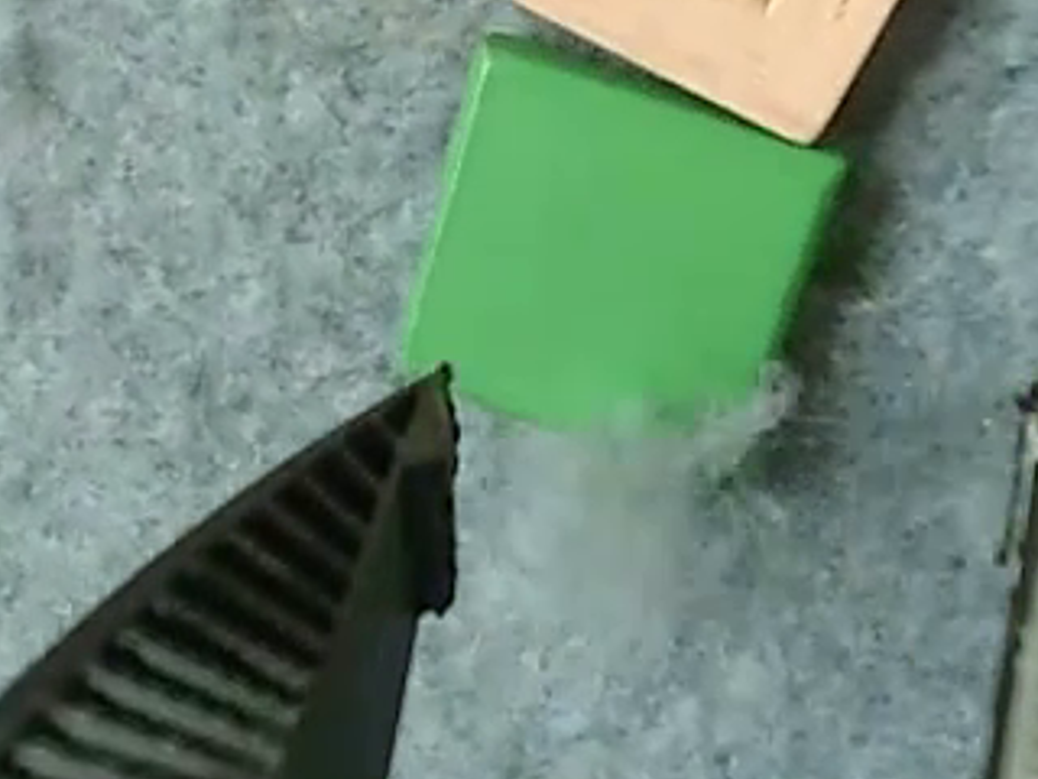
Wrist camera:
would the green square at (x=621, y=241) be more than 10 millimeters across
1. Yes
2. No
1
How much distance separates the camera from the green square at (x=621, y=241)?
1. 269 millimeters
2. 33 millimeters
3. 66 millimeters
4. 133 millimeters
4
